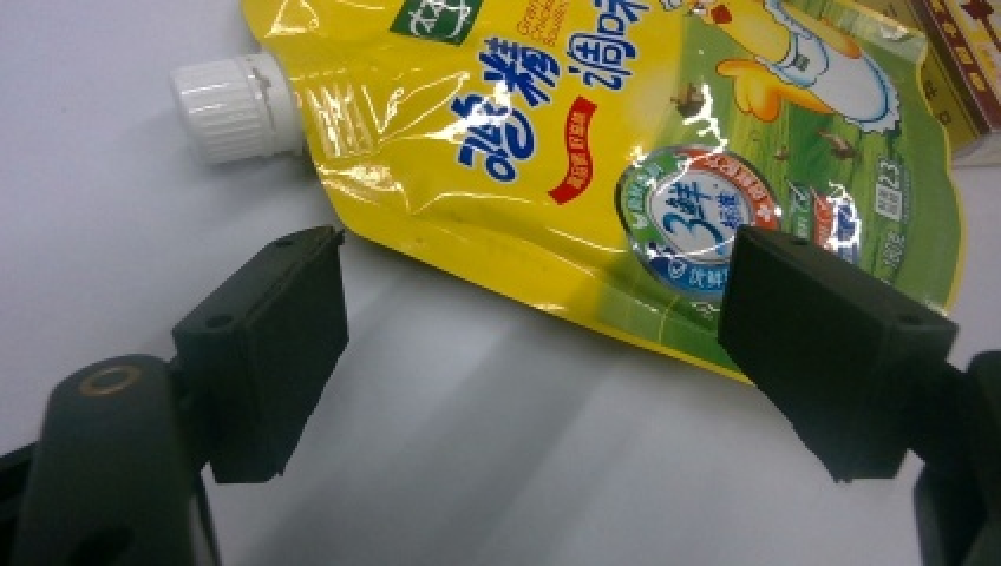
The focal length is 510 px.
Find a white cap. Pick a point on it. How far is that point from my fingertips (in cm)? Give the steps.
Where the fingertips would meet: pixel (522, 261), depth ≈ 10.8 cm
White cap: pixel (230, 109), depth ≈ 10.1 cm
Forward = object depth - fingertip depth = 10.1 - 10.8 = -0.7 cm
Right of the fingertips ≈ -5.8 cm
Down from the fingertips ≈ -3.0 cm
Distance = √(forward² + right² + down²) = √((-0.7)² + (-5.8)² + (-3.0)²) = 6.6 cm
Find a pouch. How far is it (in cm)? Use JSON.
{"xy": [591, 142], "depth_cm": 13.2}
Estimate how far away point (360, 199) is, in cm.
11.0
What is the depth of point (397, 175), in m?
0.11
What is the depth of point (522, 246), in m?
0.12
